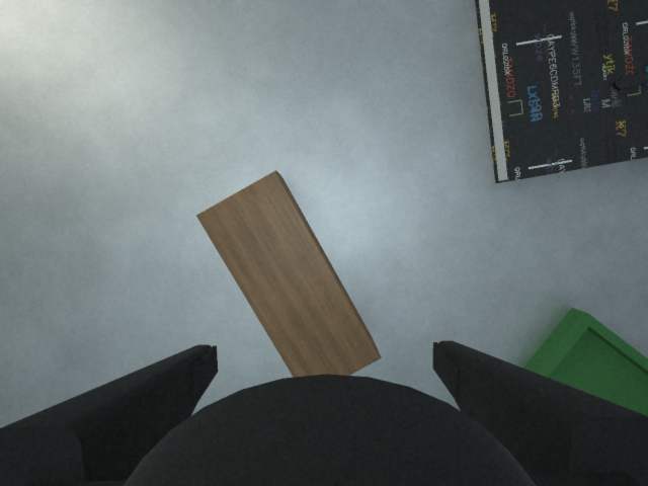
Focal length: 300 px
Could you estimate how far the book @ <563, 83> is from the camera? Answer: Maybe 197 mm.
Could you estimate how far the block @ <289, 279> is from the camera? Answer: Maybe 186 mm.
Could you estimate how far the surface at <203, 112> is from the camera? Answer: Maybe 207 mm.
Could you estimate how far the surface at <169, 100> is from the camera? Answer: Maybe 206 mm.
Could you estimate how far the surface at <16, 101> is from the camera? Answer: Maybe 203 mm.
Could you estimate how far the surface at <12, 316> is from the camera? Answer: Maybe 218 mm.
